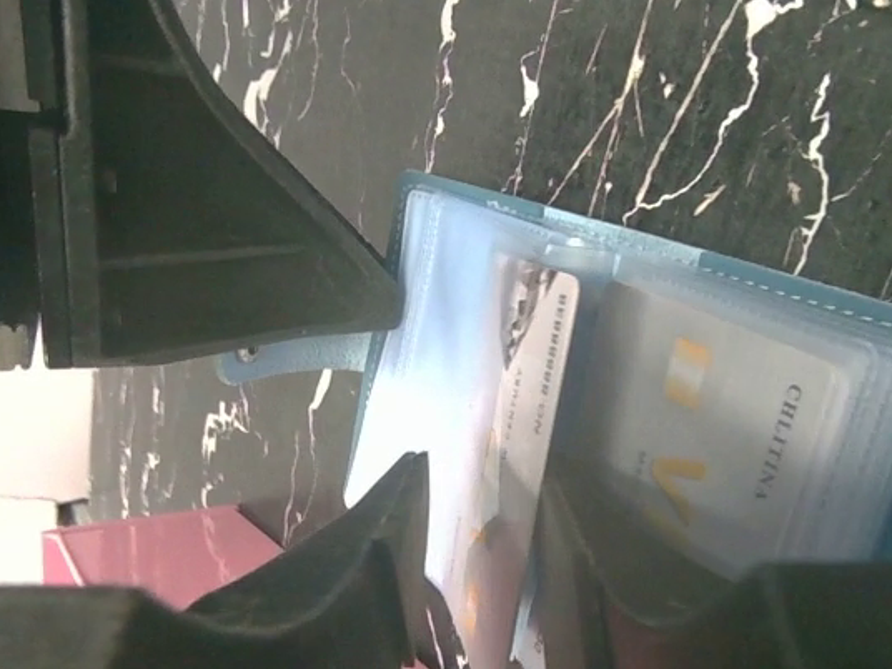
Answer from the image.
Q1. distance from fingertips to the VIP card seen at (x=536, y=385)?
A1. 2.5 centimetres in a straight line.

